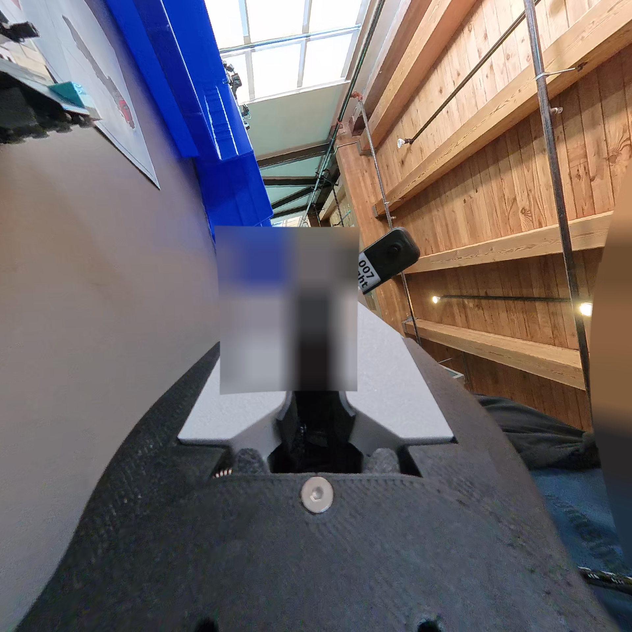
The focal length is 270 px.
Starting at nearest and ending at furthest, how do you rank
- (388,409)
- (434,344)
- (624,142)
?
(388,409), (624,142), (434,344)

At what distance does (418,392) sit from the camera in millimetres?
75

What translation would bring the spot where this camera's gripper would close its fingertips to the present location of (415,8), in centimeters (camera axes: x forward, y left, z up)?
(274.8, -108.5, 334.4)

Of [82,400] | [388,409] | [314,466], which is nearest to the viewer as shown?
[388,409]

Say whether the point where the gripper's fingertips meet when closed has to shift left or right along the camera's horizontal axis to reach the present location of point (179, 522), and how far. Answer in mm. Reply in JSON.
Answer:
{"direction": "left", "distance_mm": 24}

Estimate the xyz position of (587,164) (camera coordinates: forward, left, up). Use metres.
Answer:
(2.059, -2.110, 1.177)

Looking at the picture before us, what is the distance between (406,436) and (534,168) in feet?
11.188

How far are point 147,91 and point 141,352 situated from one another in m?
0.349

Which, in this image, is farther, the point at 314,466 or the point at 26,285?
the point at 314,466

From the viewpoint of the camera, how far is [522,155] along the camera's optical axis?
98.85 inches

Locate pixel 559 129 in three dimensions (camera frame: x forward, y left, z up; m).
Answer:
(2.170, -1.989, 1.523)

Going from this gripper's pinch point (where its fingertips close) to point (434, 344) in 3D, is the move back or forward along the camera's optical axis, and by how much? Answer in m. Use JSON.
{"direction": "forward", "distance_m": 4.654}

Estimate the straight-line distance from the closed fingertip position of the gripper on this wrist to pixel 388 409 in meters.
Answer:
0.093

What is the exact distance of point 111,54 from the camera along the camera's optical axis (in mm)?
227

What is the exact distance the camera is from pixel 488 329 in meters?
3.624

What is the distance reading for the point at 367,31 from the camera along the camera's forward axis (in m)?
3.227

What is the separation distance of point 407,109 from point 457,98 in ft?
3.490

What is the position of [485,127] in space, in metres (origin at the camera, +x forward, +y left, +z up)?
(2.462, -1.572, 1.750)

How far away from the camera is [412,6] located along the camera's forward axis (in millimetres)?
2868

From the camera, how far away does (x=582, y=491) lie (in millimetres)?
229

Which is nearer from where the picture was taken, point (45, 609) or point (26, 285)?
point (45, 609)

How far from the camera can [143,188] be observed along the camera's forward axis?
0.669 ft

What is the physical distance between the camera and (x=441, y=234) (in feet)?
13.043

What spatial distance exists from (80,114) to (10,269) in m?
0.056

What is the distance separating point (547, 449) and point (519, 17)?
3.514 meters

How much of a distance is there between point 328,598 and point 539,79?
2715 millimetres

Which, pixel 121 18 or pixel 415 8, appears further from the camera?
pixel 415 8
